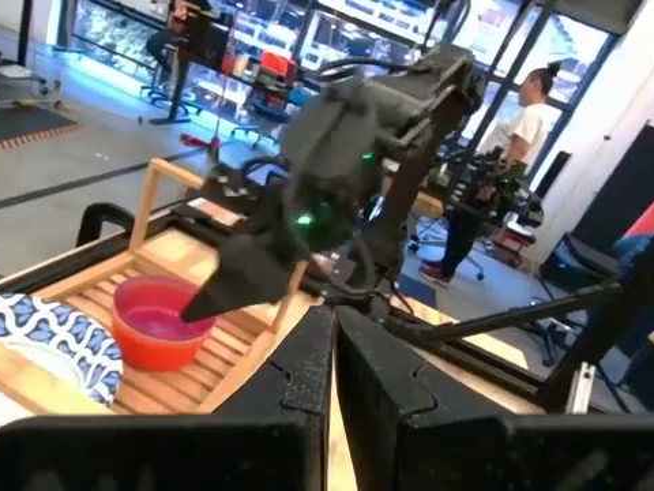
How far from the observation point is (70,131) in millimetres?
3466

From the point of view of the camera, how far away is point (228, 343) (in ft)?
1.927

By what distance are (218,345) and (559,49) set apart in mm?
5573

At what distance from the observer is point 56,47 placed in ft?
15.977

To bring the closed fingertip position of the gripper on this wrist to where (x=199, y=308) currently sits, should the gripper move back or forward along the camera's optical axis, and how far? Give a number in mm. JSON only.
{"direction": "forward", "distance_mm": 259}

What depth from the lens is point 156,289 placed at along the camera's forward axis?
0.527 meters

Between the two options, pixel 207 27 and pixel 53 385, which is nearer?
pixel 53 385

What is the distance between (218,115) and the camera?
15.893ft

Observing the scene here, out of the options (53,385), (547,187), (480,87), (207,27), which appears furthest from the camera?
(547,187)

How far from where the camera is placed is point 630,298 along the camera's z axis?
709 mm

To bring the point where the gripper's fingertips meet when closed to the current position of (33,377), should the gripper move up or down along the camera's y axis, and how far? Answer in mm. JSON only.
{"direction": "down", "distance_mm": 50}

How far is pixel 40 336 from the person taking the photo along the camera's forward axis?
0.415 meters

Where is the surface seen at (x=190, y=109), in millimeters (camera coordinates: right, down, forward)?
(-1563, -1540, 4912)

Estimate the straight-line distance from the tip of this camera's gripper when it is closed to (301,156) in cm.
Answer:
21.4

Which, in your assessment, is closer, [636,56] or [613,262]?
[613,262]

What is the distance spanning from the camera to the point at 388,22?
4622 millimetres

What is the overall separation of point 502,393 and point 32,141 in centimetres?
343.8

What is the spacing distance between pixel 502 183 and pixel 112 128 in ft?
11.157

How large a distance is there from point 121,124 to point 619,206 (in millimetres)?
5340

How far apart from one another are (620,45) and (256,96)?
386.3 centimetres

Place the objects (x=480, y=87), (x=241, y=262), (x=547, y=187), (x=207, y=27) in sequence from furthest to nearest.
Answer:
(x=547, y=187) → (x=207, y=27) → (x=480, y=87) → (x=241, y=262)

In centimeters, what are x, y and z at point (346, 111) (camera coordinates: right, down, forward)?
(1.3, -9.6, 31.8)

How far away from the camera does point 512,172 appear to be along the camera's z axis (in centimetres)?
236.5

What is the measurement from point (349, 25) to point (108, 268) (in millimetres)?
4702

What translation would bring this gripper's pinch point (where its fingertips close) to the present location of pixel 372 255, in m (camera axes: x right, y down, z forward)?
(0.072, -0.003, 0.627)

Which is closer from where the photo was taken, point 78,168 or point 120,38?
point 78,168

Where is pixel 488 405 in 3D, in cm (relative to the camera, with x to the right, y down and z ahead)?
(2.2, 2.2, 6.2)
